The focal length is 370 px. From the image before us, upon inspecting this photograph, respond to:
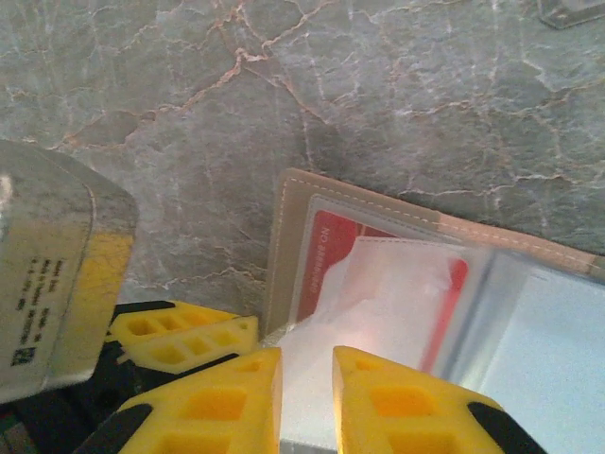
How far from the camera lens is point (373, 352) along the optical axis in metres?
0.134

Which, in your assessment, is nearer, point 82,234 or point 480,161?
point 82,234

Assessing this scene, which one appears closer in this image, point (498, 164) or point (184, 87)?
point (498, 164)

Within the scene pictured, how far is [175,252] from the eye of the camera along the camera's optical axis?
186 mm

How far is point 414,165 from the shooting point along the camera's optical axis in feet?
0.398

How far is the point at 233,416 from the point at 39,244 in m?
0.047

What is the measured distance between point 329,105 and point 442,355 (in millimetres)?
93

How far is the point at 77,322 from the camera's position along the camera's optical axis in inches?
3.01

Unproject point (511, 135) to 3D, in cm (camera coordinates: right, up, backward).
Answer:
(6.0, 2.6, -10.6)

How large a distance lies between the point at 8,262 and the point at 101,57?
0.153m

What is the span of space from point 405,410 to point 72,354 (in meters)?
0.071

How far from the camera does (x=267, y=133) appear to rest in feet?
0.474

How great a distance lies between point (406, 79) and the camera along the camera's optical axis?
0.116m

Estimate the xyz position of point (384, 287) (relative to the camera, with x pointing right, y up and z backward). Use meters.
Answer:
(0.026, -0.021, -0.126)

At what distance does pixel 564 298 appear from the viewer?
10.0cm

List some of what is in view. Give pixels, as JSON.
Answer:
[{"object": "clear sleeve", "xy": [378, 303]}]

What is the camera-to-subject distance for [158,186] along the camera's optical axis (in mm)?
180

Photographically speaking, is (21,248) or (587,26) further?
(587,26)
